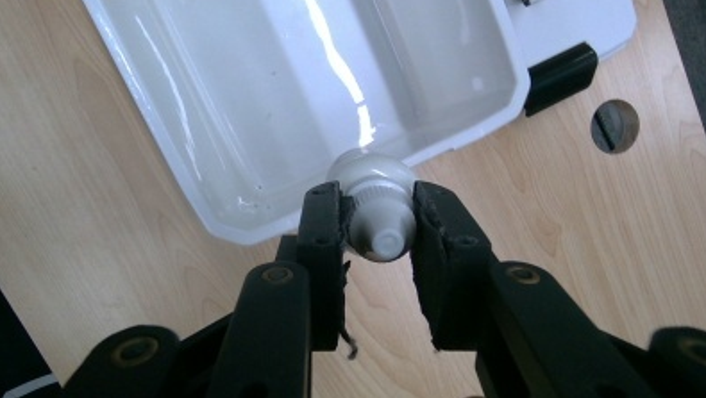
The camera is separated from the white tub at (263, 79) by 12 inches.
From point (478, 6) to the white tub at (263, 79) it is 6 inches.
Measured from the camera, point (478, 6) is 8 inches away.
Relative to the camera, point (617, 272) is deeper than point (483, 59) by 6 inches.
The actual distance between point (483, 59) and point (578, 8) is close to 7 inches.
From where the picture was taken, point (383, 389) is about 13 inches away.
